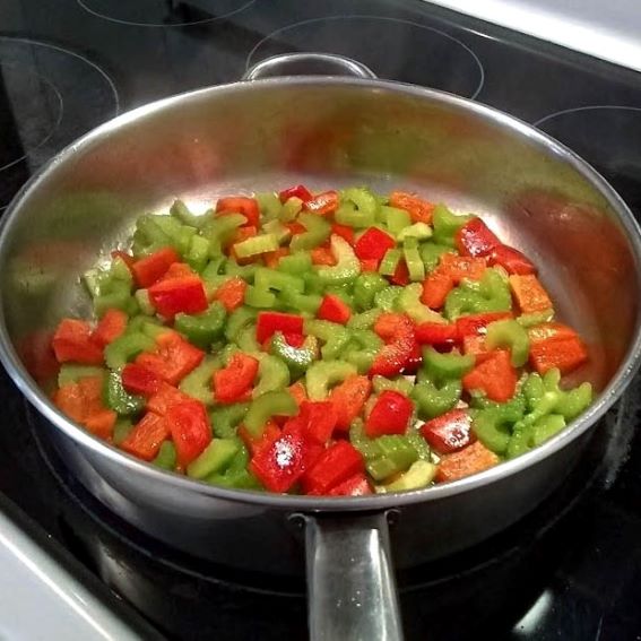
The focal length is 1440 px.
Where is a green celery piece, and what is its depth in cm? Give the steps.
Pixel: (412, 478)
Edges: (378, 492), (436, 467)
Apparent span = sqrt((436 - 378)**2 + (492 - 467)**2) = 63 px
Actual span ~ 2.4 cm
Depth = focal length * actual span / apparent span = 1440 * 2.4 / 63 = 54.9 cm
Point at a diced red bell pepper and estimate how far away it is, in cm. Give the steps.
Pixel: (285, 458)
Edges: (260, 481), (309, 438)
Apparent span = sqrt((309 - 260)**2 + (481 - 438)**2) = 65 px
Actual span ~ 2.4 cm
Depth = focal length * actual span / apparent span = 1440 * 2.4 / 65 = 53.2 cm
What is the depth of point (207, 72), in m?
0.74
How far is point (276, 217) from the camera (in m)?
0.67
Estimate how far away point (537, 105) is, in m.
0.71
